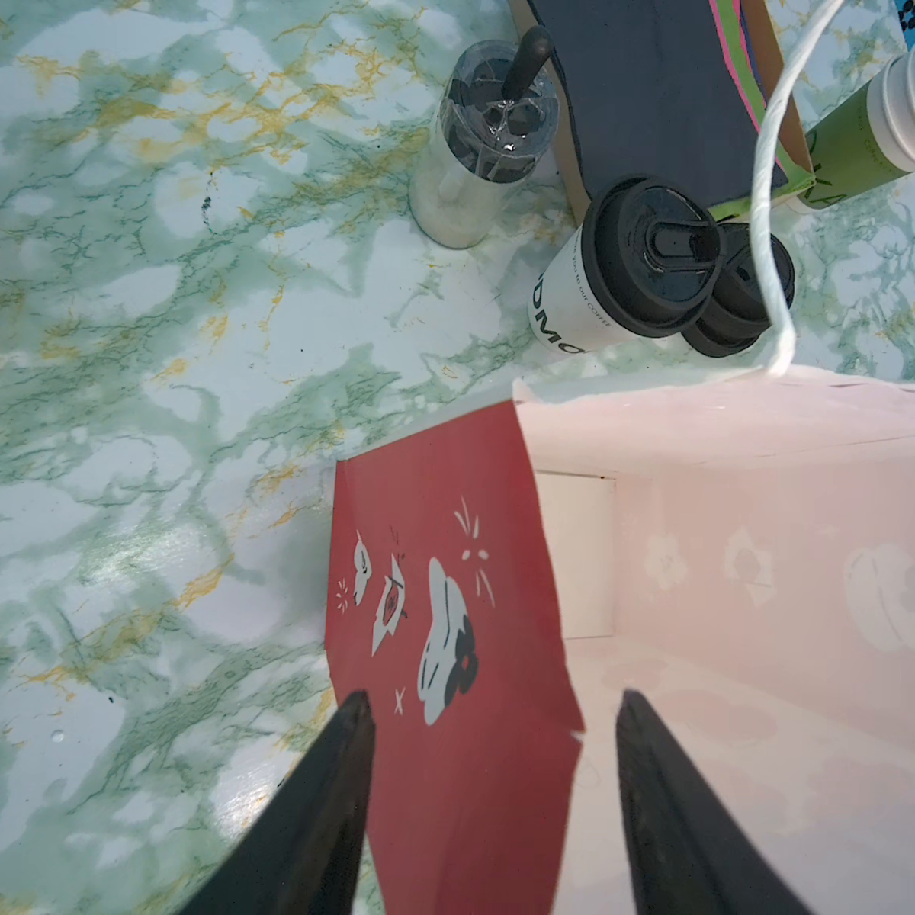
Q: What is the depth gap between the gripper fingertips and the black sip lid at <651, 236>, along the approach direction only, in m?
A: 0.232 m
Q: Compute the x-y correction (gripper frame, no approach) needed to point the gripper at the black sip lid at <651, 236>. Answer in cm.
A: 9.1 cm to the right; 4.7 cm up
